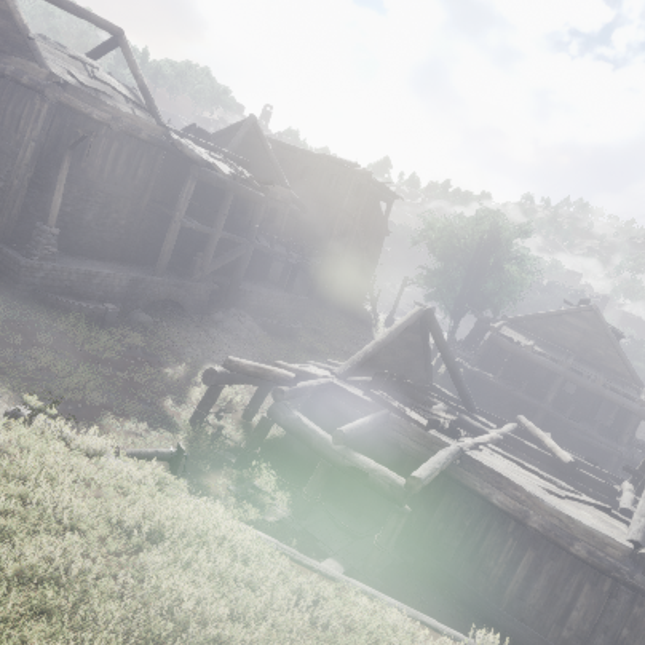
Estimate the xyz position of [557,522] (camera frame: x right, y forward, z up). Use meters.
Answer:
(5.74, 11.94, -4.87)

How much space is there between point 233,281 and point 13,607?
22.2 m

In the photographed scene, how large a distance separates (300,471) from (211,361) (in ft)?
22.4

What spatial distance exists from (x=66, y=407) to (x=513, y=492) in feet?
38.5

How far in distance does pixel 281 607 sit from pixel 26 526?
2.62m

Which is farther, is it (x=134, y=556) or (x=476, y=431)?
(x=476, y=431)

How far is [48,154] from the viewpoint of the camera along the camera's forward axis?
19021 millimetres

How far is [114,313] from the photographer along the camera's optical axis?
18.7m

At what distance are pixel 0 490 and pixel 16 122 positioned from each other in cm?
1746

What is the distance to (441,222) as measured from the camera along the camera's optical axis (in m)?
40.8

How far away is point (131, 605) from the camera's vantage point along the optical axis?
4603 mm

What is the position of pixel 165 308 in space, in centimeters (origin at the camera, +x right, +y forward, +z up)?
(-674, 2268, 56)

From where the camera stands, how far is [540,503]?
12238 millimetres

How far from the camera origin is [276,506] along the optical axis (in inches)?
525

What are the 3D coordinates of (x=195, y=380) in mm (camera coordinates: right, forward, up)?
(-4483, 18581, -2109)

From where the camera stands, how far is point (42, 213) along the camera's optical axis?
1960cm

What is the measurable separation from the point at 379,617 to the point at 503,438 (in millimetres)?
12712

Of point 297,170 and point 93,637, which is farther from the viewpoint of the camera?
point 297,170

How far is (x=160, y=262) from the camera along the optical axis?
72.2 feet

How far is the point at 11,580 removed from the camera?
449 centimetres

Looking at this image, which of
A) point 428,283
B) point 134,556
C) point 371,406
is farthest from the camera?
point 428,283

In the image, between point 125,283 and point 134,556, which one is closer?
point 134,556

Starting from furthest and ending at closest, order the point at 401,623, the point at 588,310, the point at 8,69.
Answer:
1. the point at 588,310
2. the point at 8,69
3. the point at 401,623
